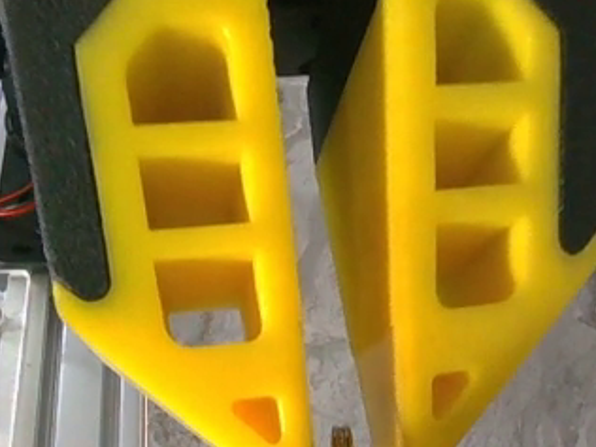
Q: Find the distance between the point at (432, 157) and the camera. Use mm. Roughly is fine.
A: About 85 millimetres
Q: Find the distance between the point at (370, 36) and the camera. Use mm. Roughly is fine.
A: About 93 millimetres
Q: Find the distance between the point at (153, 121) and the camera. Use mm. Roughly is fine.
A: About 88 millimetres
